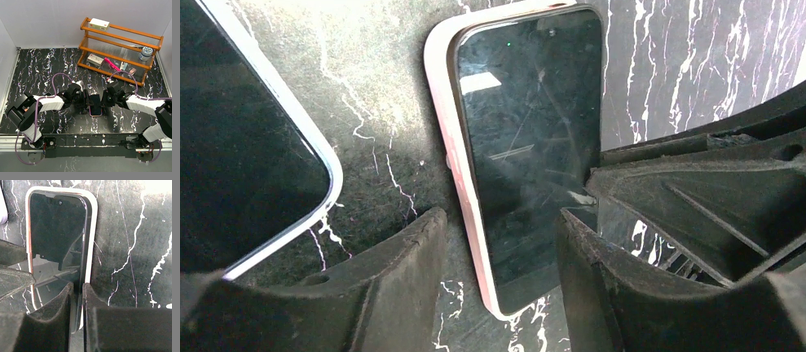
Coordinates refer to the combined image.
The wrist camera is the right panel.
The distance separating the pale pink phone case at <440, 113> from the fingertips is 2.0 inches.
